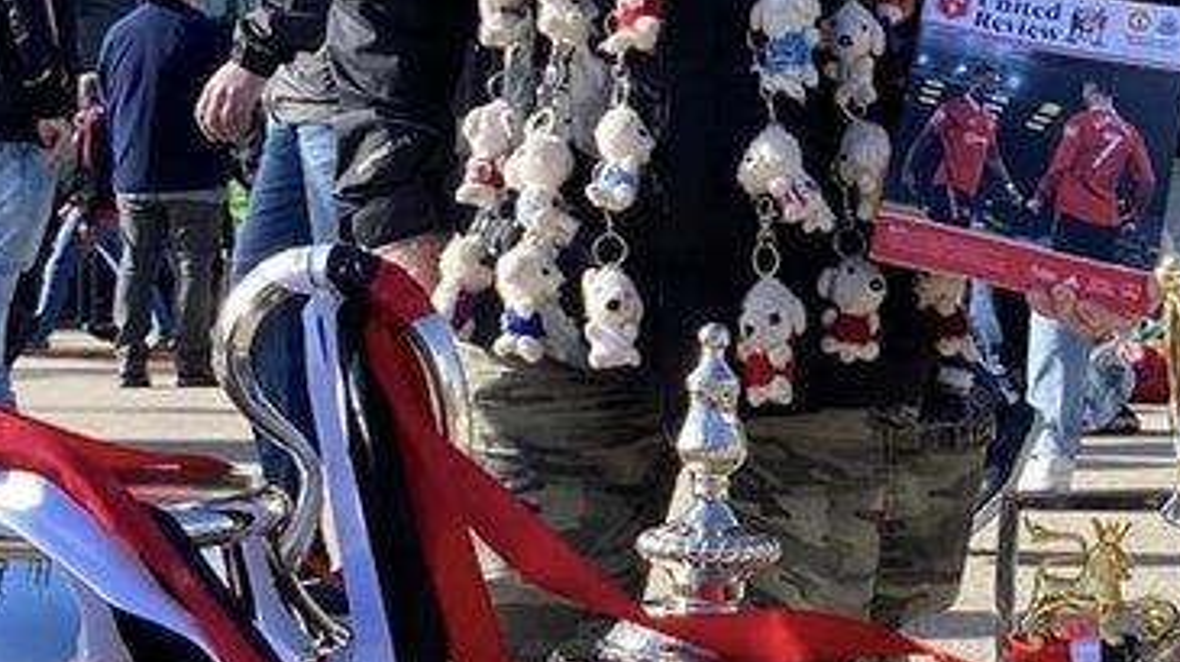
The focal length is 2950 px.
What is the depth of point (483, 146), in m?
2.721
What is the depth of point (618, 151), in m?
2.615
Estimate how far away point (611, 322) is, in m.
2.605
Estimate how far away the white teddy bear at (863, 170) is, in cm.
261.3
